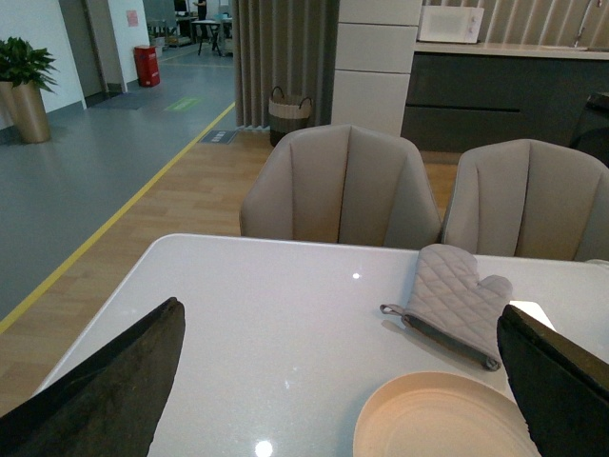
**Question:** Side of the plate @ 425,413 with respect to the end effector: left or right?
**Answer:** right

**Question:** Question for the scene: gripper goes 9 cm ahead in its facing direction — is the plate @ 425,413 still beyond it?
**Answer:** yes

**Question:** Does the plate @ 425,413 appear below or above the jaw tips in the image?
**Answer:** below

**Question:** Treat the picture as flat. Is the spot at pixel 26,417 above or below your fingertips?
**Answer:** below

